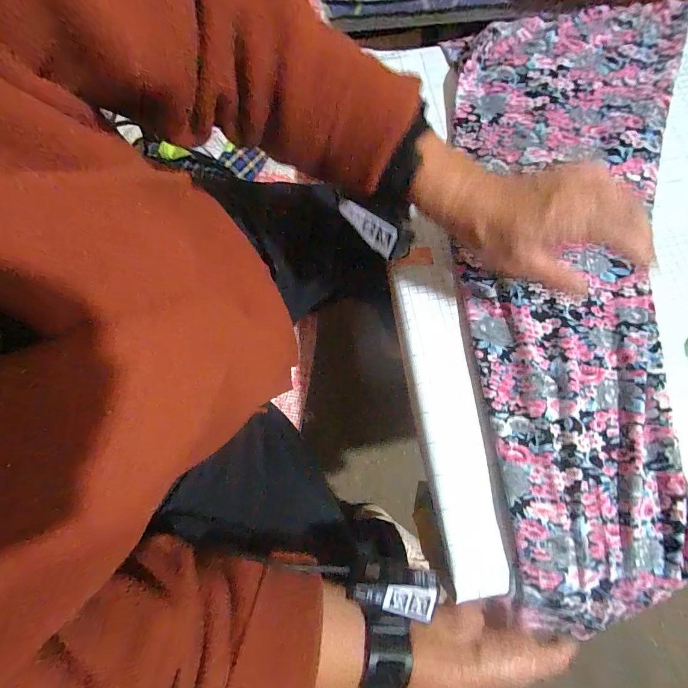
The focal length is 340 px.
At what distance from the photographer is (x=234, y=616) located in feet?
0.799

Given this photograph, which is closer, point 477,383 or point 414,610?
point 414,610

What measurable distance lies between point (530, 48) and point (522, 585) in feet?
1.780

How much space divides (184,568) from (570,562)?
291mm

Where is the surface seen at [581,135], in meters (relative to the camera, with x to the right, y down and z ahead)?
(0.251, -0.216, 0.355)

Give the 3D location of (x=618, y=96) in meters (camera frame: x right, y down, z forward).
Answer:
(0.299, -0.266, 0.366)

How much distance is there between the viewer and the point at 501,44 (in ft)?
1.324

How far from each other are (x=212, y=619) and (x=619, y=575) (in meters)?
0.300

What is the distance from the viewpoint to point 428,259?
13.72 inches

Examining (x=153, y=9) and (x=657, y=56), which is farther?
(x=657, y=56)

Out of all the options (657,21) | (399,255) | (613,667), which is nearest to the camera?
(399,255)

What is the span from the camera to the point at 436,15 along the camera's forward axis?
93.0 cm

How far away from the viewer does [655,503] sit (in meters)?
0.245

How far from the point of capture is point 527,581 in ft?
0.780

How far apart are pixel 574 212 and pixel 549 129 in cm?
20.9

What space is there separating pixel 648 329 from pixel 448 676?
0.331m

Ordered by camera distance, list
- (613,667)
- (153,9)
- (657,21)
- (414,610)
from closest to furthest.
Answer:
1. (153,9)
2. (414,610)
3. (657,21)
4. (613,667)

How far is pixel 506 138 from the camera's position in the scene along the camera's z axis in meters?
0.368

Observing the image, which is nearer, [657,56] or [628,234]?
[628,234]

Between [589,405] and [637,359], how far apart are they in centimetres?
5.7

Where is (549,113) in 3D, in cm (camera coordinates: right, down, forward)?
(22.3, -24.5, 36.7)

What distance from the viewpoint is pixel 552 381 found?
283 millimetres

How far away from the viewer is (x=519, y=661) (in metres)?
0.251
